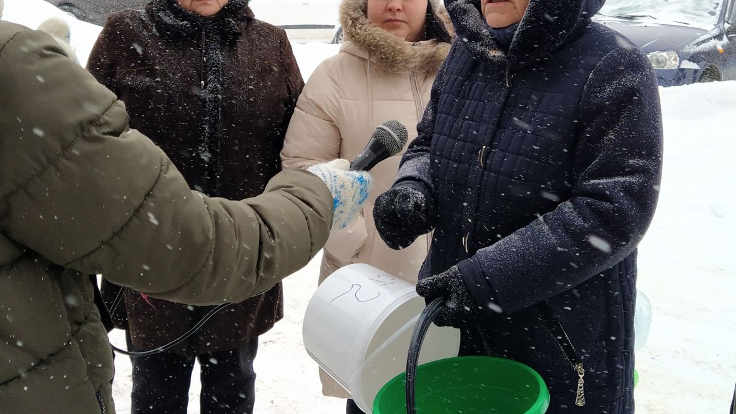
Next, the distance between the microphone cable at (164, 346) and the white plastic bucket at (369, 330). In metres, please. No need to be exact. Reply in plain English.
approx 0.5 meters
Find which of the microphone cable at (164, 346) and the white plastic bucket at (369, 330) lies farther from the camera. Reply in plain English.
I think the microphone cable.
At what distance from the camera does the surface at (521, 292) appear? In metres, please. No need to be exact. Reply in plain English.
Depth: 1.3 meters.
Please report the distance between the lens and the surface at (522, 82). In metres, please. No need to be exact. Reply in plain English.
It's roughly 1.5 meters from the lens.
Check: the surface at (354, 132) nearer than 5 meters to camera? (yes/no)
yes
